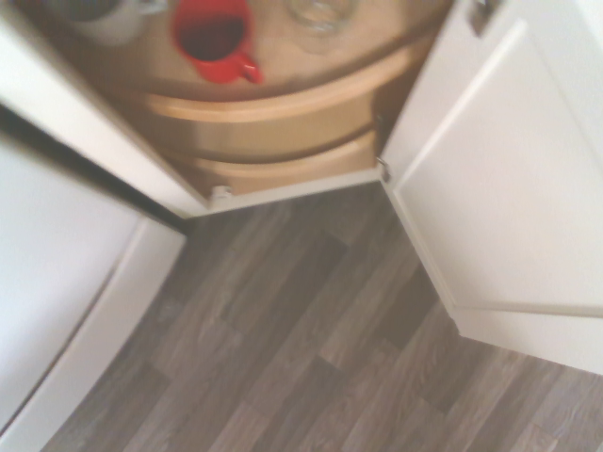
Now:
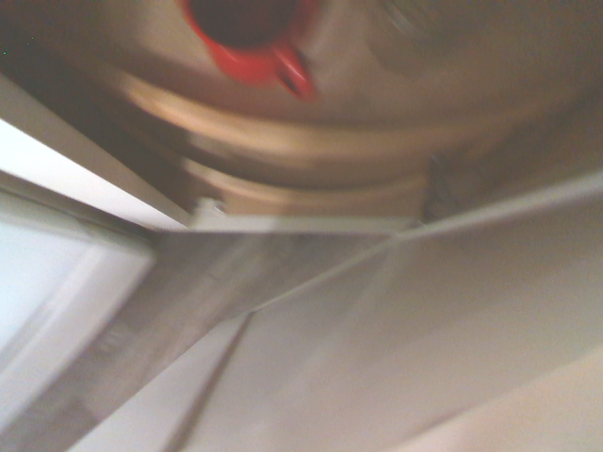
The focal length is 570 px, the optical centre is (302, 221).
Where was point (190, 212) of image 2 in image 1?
[208, 199]
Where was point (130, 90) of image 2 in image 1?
[150, 103]
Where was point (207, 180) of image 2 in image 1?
[215, 171]
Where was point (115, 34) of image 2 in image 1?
[134, 69]
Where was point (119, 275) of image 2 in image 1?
[163, 249]
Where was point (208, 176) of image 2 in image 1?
[215, 167]
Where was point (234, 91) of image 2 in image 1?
[215, 90]
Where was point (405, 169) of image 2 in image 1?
[360, 133]
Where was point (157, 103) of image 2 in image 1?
[168, 106]
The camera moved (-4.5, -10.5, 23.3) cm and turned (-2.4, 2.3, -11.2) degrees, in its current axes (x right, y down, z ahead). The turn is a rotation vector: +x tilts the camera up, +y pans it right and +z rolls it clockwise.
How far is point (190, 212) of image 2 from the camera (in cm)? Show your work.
Same point in image 1: (208, 199)
Lens distortion: small
Without the rotation = (208, 199) rotated by (2.4, -2.3, 11.2) degrees = (193, 155)
Shift in y = 155 - 212 = -57 px
Pixels from centre = 155 - 221 = -66 px
Depth = (focal length * move down - pixels from centre * move ahead) / shift = (570 * (-10.5) - (-66) * 23.3) / (-57) = (-5985 - (-1537.8)) / (-57) = -4447.2 / (-57) = 78.0 cm
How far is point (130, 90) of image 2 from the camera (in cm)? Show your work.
Same point in image 1: (150, 103)
Lens distortion: small
Without the rotation = (150, 103) rotated by (2.4, -2.3, 11.2) degrees = (152, 46)
Shift in y = 46 - 90 = -44 px
Pixels from centre = 46 - 221 = -175 px
Depth = (focal length * move down - pixels from centre * move ahead) / shift = (570 * (-10.5) - (-175) * 23.3) / (-44) = (-5985 - (-4077.5)) / (-44) = -1907.5 / (-44) = 43.4 cm
